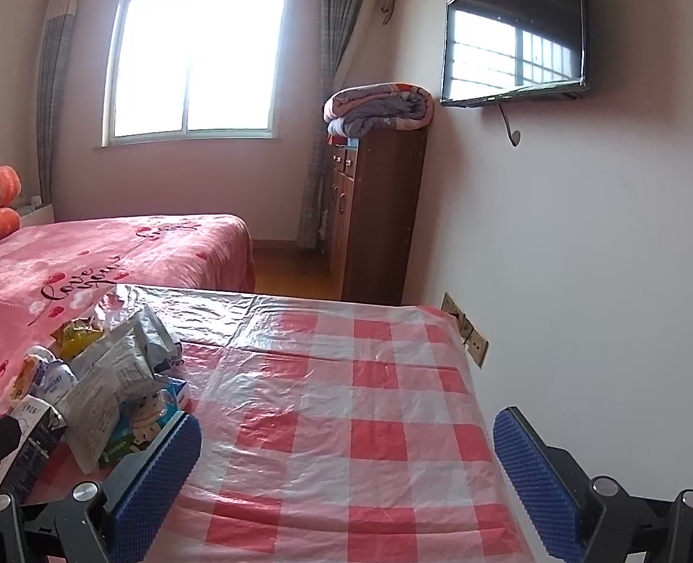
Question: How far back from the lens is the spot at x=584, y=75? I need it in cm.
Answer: 45.2

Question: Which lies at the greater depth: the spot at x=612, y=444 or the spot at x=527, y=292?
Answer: spot at x=527, y=292

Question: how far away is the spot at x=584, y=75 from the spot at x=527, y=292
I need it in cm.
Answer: 53.4

